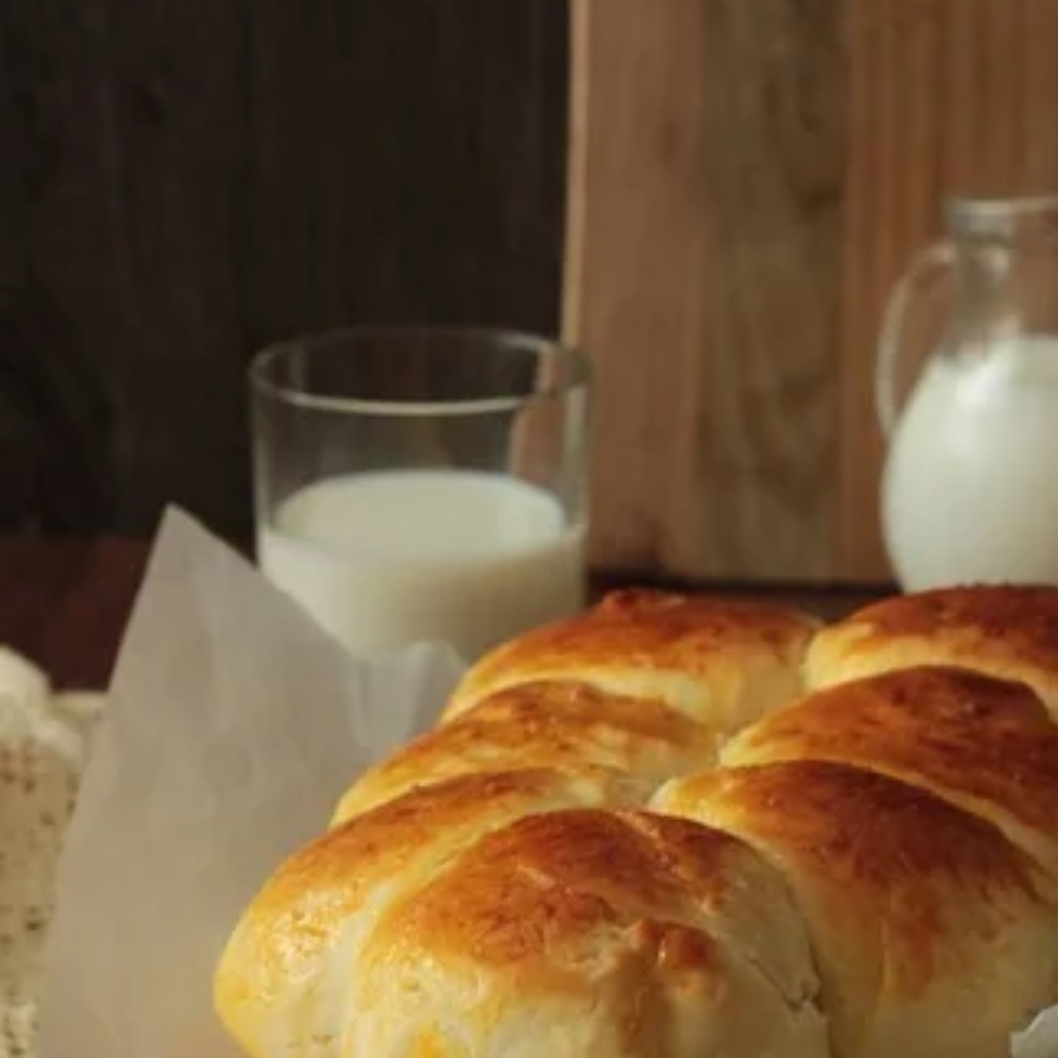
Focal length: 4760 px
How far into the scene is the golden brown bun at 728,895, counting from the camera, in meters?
About 0.94m.
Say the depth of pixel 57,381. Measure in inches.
About 59in.
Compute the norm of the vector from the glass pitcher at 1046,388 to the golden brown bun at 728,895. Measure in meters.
About 0.38m.
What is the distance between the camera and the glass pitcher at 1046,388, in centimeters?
About 129cm.
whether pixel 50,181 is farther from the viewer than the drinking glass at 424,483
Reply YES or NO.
YES.
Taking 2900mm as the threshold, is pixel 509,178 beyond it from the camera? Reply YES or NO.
NO.
